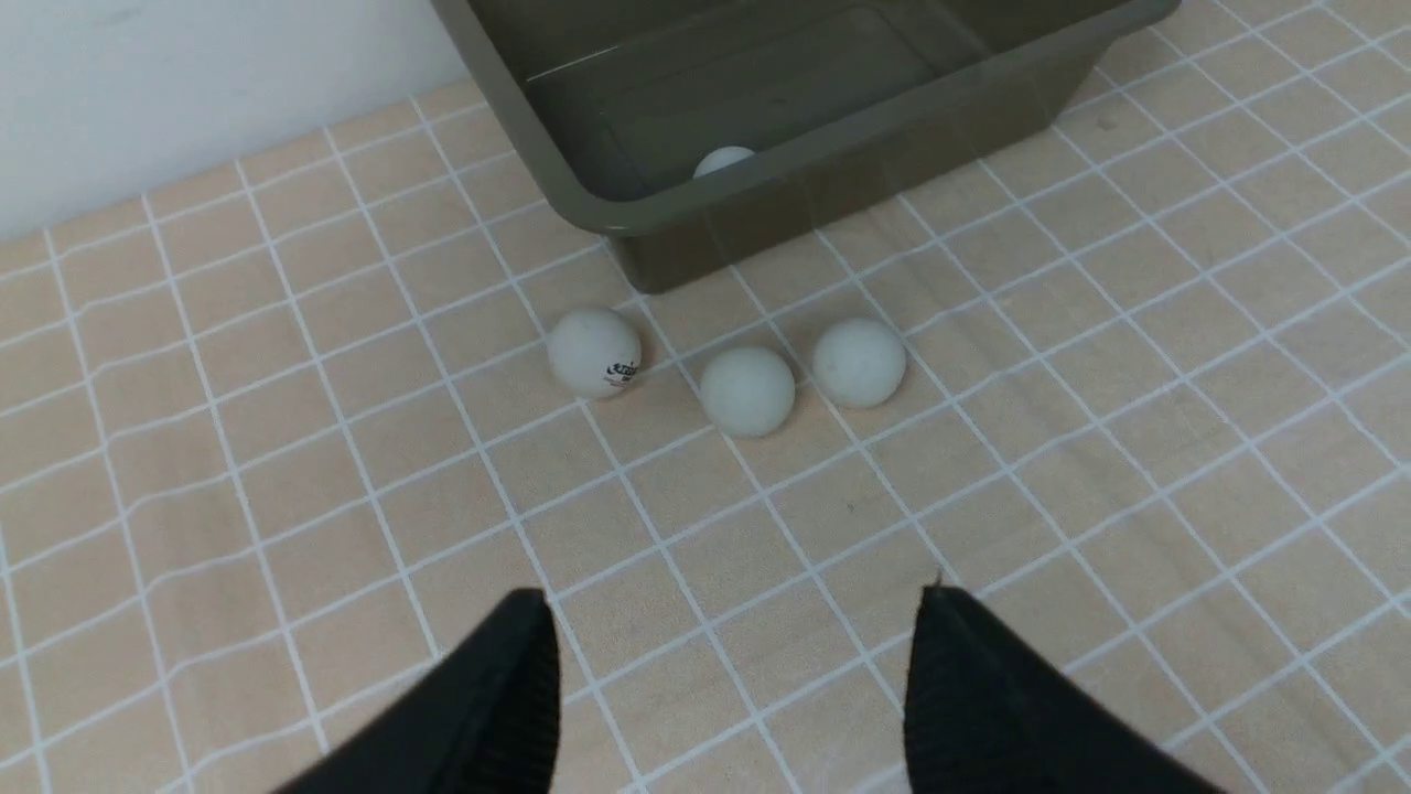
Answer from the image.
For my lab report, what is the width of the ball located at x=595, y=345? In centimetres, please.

4 centimetres

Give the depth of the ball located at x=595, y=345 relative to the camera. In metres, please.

0.42 metres

